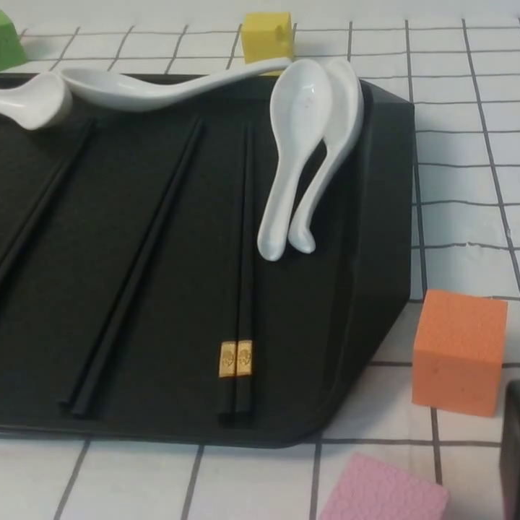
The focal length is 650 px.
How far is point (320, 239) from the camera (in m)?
0.371
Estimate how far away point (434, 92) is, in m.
0.498
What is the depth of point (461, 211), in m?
0.388
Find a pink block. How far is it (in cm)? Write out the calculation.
Pixel: (385, 494)
Edges: (334, 487), (443, 487)
Size in the image = 443 - 334 = 109 px
True size ≈ 3.7 cm
Distance from the camera = focal length · true size / size in the image = 650 · 3.7 / 109 = 22.1 cm
